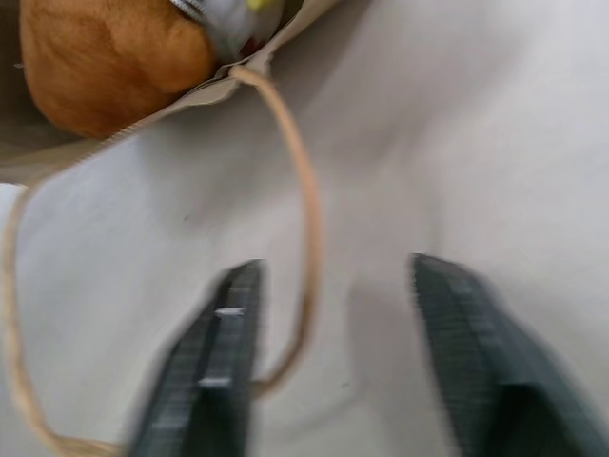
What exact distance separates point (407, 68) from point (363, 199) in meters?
0.06

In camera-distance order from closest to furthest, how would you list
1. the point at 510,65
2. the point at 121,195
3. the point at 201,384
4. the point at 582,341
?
the point at 201,384
the point at 582,341
the point at 510,65
the point at 121,195

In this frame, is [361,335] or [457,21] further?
[457,21]

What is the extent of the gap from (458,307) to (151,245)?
0.15 m

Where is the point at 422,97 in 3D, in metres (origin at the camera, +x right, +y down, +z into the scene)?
(0.047, -0.050, 0.142)

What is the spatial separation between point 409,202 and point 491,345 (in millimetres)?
67

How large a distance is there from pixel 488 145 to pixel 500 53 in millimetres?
41

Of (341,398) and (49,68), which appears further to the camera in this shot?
(49,68)

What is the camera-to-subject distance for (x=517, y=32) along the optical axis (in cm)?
13.6

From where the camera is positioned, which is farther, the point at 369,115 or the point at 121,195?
the point at 121,195

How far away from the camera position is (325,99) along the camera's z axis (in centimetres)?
16.3

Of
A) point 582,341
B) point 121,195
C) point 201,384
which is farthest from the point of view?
point 121,195

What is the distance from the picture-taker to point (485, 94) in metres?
0.13

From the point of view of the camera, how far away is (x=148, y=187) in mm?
201

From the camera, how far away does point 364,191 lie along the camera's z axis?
0.13 meters

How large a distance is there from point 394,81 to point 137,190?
0.14m

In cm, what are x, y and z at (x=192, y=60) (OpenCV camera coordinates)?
(-4.0, -6.4, 14.2)

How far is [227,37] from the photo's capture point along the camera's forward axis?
0.15 m

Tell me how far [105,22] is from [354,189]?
109 mm

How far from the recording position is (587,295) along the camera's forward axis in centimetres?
9.1

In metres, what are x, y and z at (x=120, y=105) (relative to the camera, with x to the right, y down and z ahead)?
(-0.074, -0.051, 0.155)

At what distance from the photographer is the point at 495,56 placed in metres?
0.14

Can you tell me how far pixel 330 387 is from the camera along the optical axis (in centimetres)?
10.3
